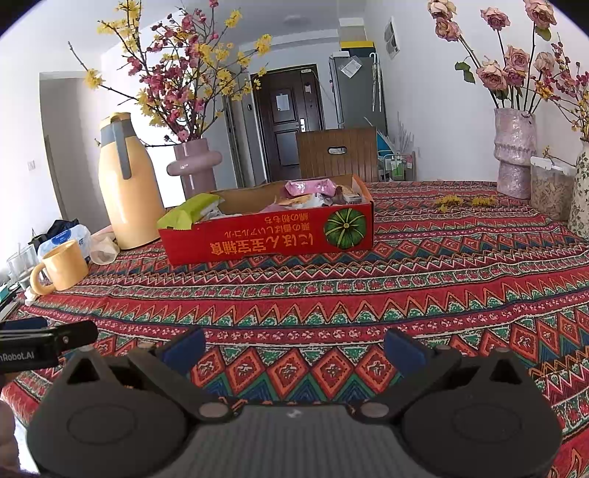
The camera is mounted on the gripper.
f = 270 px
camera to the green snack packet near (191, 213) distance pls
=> 0.359 m
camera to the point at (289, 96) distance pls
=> 4.088 m
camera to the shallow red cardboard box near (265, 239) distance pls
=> 0.380 m
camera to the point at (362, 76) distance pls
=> 2.473 m
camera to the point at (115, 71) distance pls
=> 2.203 m
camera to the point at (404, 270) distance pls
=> 0.317 m
